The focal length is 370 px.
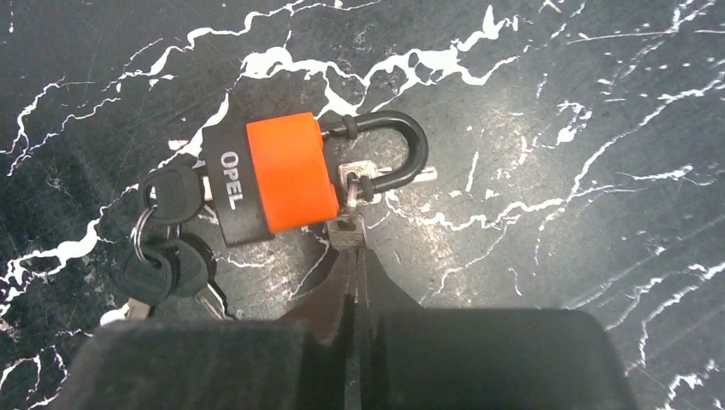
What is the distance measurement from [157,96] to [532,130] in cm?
15.7

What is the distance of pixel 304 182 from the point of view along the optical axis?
0.133 meters

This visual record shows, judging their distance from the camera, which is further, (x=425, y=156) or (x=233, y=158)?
(x=425, y=156)

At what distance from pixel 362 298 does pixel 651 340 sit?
15.8 cm

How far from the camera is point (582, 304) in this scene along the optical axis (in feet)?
0.543

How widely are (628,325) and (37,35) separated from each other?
27.9 cm

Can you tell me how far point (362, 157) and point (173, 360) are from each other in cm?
13.0

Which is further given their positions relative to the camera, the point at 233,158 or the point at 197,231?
the point at 197,231

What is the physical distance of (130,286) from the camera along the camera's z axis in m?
0.148

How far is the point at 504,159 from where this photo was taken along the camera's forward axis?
0.522 ft

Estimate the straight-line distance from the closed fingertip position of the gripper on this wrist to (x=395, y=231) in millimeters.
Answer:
20

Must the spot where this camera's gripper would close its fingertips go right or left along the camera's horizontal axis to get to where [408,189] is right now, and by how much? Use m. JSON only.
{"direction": "right", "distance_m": 0.021}

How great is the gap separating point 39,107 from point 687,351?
0.301 metres

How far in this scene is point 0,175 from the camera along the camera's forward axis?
0.148 metres

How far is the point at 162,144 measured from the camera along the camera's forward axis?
5.93 inches

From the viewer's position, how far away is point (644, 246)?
0.543 feet

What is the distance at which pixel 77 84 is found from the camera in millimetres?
147

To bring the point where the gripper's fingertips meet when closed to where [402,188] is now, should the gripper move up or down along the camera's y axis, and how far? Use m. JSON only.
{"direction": "up", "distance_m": 0.028}

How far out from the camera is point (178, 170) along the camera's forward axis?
0.459ft

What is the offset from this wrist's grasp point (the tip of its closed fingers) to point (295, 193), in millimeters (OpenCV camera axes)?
(-22, -25, -17)

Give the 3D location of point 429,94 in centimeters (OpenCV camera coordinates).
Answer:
(2.8, -4.8, 15.6)

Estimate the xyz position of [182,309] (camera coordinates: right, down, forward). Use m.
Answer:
(-0.076, 0.043, 0.155)

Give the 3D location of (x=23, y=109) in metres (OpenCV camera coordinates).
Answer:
(-0.136, -0.040, 0.147)

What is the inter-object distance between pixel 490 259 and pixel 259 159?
0.105 meters

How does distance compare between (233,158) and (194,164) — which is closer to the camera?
(233,158)
